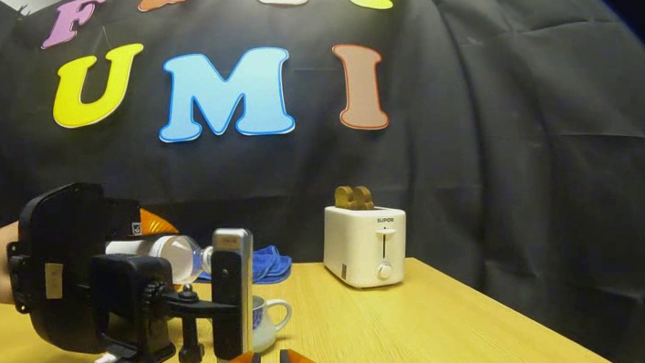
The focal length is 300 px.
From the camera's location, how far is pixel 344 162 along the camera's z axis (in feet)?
2.543

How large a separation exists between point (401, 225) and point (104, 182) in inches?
29.54

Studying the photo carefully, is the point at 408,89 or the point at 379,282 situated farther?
the point at 408,89

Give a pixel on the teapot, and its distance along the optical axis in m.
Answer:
(266,321), 0.293 m

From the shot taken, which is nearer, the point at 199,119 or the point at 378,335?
the point at 378,335

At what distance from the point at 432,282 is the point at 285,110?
58.7 cm

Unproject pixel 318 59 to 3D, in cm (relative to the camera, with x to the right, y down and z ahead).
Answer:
(0.6, -40.5, 78.4)

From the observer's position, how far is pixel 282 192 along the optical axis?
0.732 meters

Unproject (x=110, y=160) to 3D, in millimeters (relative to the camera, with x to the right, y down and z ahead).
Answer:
(-560, -89, 635)

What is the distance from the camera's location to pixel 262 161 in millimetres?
725

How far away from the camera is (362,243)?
520 millimetres

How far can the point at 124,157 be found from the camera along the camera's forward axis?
645mm

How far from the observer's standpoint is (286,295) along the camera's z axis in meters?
0.488

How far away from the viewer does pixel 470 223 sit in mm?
724

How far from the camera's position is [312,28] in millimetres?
791

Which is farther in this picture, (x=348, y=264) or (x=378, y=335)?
(x=348, y=264)

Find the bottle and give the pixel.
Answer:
[164,253]

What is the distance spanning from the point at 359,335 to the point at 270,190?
480mm

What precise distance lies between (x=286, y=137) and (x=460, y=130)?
49.8 cm
